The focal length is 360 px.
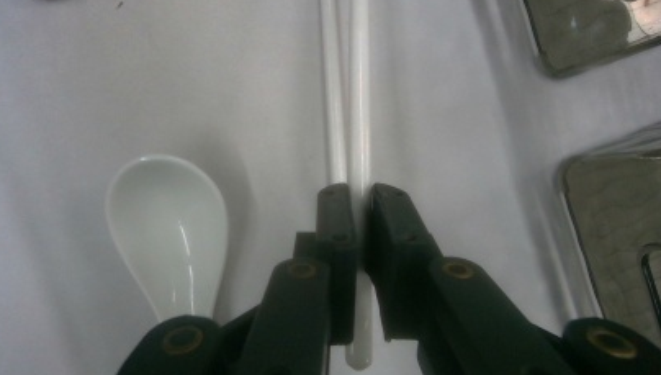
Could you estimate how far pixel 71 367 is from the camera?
14.2 centimetres

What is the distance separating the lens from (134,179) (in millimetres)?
124

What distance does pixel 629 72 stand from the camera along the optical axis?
0.551 feet

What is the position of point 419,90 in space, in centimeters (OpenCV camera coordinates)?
(3.9, -4.2, 15.6)

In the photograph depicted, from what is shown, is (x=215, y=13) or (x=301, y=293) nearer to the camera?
(x=301, y=293)

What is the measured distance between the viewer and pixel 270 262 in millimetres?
151

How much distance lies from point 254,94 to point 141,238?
2.80 inches

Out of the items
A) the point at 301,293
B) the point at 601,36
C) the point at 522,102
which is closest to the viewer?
the point at 301,293

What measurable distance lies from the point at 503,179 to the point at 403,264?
0.363ft

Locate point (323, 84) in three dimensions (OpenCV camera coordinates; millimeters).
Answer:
(-3, -43, 149)

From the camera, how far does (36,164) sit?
0.138 meters

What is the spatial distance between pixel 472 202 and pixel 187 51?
0.453 ft

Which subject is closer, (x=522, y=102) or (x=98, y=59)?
(x=98, y=59)

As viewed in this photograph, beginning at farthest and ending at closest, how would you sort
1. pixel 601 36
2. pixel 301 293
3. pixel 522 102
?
pixel 522 102, pixel 601 36, pixel 301 293

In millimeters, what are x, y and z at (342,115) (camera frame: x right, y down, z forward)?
(5, -29, 146)

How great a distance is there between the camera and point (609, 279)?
0.512 ft

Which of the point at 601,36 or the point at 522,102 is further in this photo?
the point at 522,102

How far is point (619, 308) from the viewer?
0.513ft

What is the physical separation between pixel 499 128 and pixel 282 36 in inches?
4.10

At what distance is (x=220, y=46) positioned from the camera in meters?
0.145

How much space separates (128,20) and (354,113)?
97mm

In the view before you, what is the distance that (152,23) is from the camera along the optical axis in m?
0.142

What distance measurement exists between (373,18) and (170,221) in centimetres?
11.7
